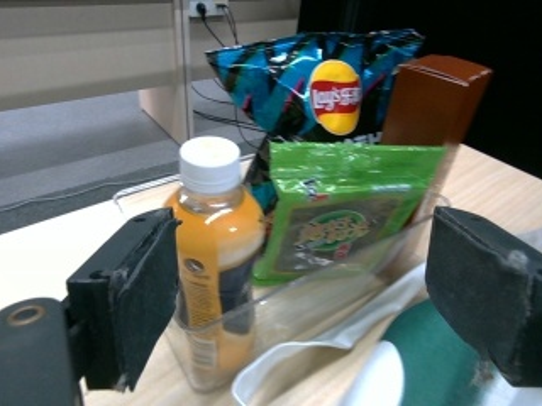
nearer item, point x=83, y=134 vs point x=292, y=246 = point x=292, y=246
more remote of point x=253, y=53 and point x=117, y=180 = point x=117, y=180
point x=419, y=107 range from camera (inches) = 10.3
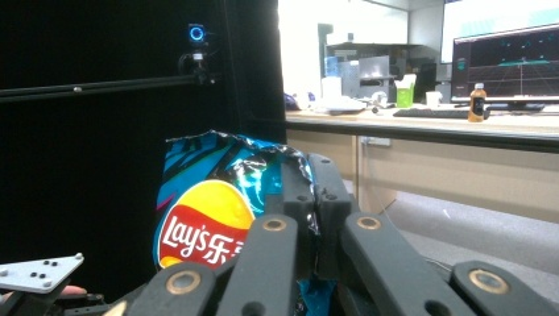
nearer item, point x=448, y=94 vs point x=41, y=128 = point x=41, y=128
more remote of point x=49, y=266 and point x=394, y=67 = point x=394, y=67
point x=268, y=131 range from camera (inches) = 57.2
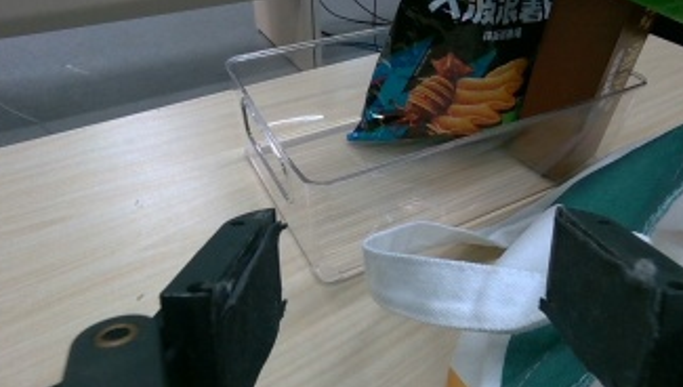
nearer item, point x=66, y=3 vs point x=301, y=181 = point x=301, y=181
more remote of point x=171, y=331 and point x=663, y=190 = point x=663, y=190
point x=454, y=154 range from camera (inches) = 9.9
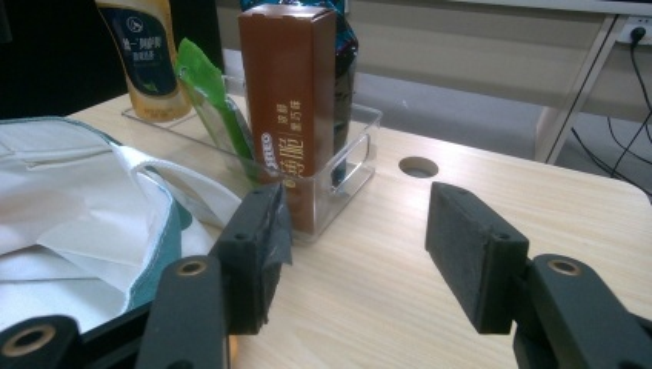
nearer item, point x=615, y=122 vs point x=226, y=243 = point x=226, y=243
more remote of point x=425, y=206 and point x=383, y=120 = point x=383, y=120
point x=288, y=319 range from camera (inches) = 10.0
